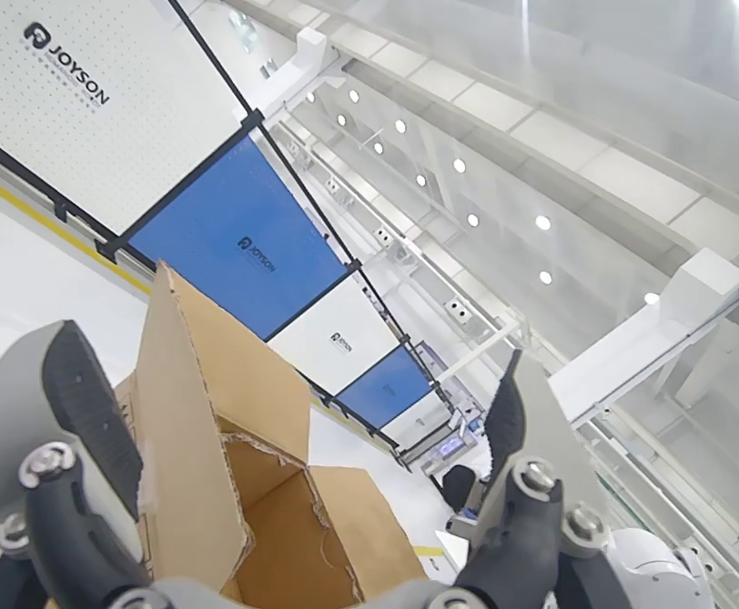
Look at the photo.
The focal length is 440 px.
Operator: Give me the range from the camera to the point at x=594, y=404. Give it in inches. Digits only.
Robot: 253.5
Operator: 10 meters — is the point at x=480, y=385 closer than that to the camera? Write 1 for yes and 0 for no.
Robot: 1
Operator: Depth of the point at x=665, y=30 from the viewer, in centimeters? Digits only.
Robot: 541.7
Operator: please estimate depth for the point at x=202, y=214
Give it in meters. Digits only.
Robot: 2.519
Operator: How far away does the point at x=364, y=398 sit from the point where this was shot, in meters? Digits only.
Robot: 4.922
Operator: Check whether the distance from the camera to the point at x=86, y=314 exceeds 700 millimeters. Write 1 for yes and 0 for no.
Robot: 1
